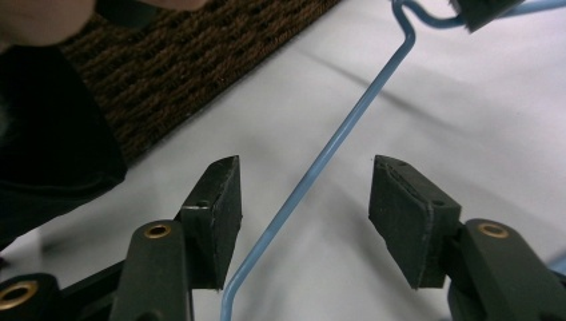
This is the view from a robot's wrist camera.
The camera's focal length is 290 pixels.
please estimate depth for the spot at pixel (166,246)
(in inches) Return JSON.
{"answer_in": 2.4}
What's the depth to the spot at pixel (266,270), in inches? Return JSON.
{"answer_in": 5.2}
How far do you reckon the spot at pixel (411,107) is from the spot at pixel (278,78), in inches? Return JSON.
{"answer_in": 3.7}
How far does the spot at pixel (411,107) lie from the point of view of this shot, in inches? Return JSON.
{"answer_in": 6.2}
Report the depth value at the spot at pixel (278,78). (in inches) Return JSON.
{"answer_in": 8.2}
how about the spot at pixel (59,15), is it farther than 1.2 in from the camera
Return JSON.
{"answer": true}
